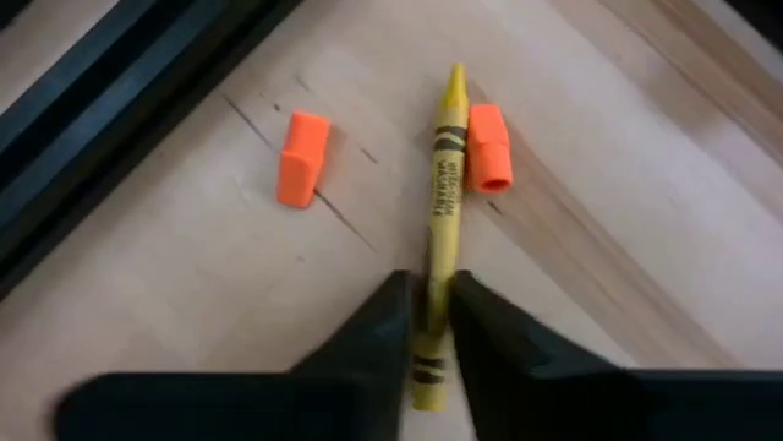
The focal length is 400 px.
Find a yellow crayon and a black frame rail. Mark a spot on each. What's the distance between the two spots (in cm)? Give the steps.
Yellow crayon: at (453, 116), depth ≈ 9.3 cm
Black frame rail: at (135, 75), depth ≈ 9.1 cm
Difference in the image plane ≈ 7.4 cm
Depth difference = 9.3 - 9.1 = 0.2 cm
Distance = sqrt(difference in the image plane^2 + depth difference^2) = sqrt(7.4^2 + 0.2^2) = 7.4 cm
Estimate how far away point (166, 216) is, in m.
0.102
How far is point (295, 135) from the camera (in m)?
0.096
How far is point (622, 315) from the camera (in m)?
0.101
